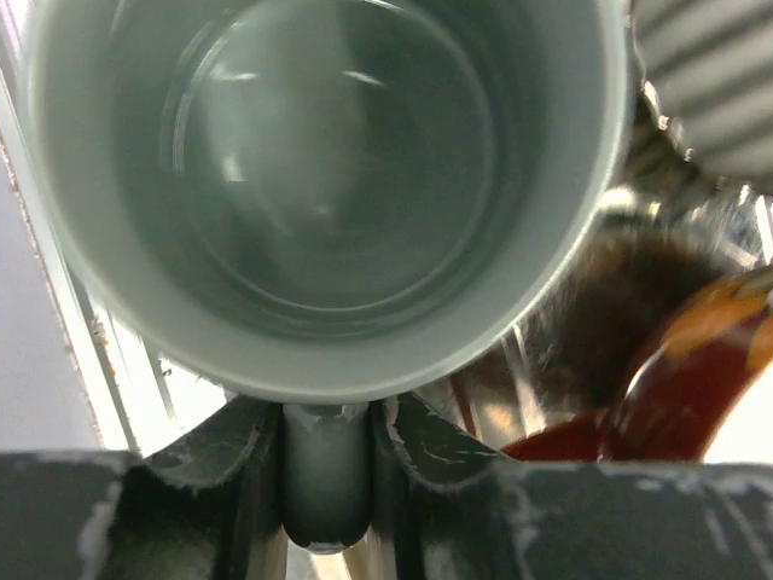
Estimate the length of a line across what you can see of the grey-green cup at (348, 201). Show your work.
Actual size ~ 8.8 cm
Edges: (47, 201), (596, 201)
Apparent size = 596 - 47 = 549 px
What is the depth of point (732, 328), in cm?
10.4
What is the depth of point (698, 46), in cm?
11.4
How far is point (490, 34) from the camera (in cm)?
10.8
